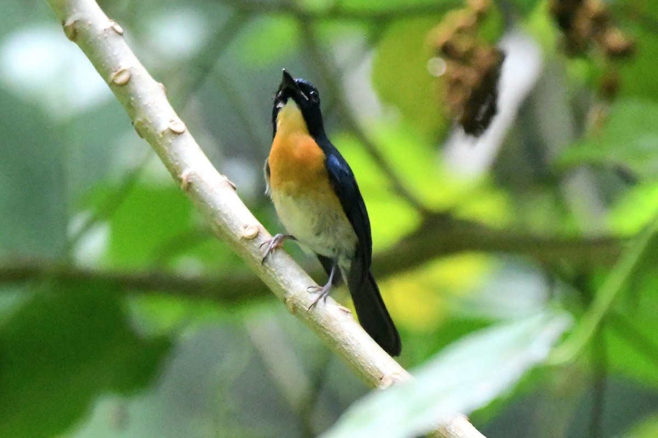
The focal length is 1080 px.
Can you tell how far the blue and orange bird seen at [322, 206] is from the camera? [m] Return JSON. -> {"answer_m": 0.48}
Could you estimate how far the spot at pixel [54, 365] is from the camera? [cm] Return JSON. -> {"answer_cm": 50}
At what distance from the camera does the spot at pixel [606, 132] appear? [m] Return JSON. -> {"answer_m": 0.45}
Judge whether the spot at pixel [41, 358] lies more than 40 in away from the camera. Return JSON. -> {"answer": false}
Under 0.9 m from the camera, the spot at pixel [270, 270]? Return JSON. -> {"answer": true}
